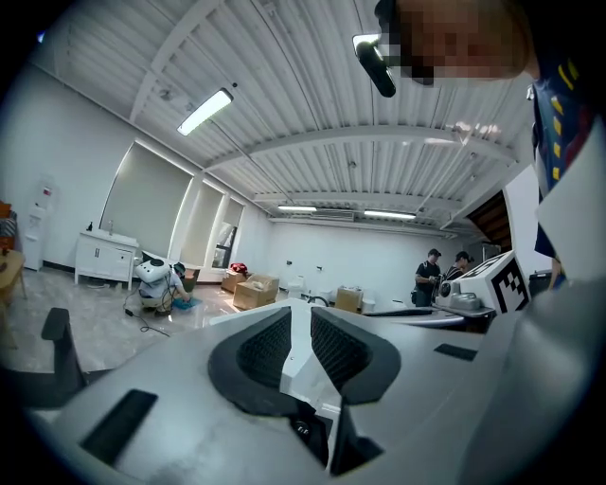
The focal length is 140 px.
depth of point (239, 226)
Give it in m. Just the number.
4.451
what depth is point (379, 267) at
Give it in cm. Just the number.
390.5
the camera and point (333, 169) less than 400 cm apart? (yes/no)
yes
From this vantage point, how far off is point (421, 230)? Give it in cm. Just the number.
339.7
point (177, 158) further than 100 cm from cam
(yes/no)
yes
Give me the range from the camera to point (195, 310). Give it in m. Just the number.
1.934
